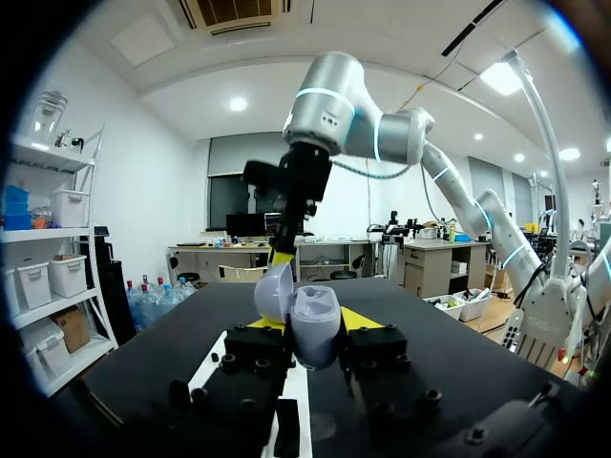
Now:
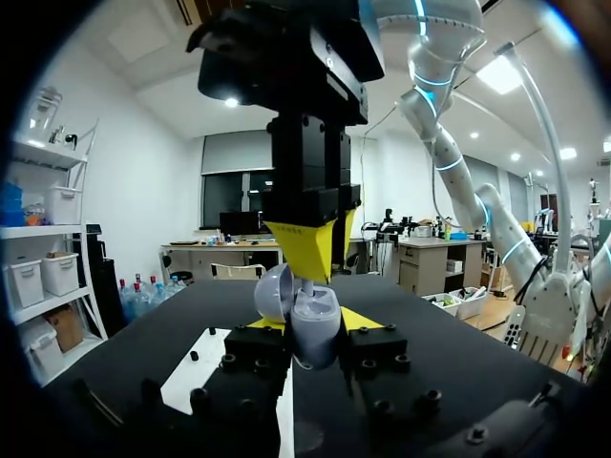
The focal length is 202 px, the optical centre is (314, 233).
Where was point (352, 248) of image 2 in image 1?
[358, 250]
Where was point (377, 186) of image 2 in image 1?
[383, 188]
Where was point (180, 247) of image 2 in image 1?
[187, 248]
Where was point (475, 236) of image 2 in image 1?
[480, 238]
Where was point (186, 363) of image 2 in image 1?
[207, 364]
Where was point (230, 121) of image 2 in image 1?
[236, 124]
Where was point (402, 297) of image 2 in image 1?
[404, 298]
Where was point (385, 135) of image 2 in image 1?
hidden
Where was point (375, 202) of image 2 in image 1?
[381, 204]
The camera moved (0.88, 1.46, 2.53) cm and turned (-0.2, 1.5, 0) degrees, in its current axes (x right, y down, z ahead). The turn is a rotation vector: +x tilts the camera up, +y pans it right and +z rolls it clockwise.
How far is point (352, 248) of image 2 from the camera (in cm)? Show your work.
In image 1: (358, 250)
Lens distortion: small
Without the rotation = (358, 250) rotated by (0.2, -1.5, 0) degrees = (352, 249)
Parallax in y = 249 - 248 = 1 px, too small to triangulate
Depth by eye ≈ 272.5 cm
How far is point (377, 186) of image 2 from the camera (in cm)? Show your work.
In image 1: (383, 188)
Lens distortion: small
Without the rotation = (383, 188) rotated by (0.2, -1.5, 0) degrees = (377, 188)
Parallax in y = 188 - 186 = 2 px, too small to triangulate
Depth by eye ≈ 301.5 cm
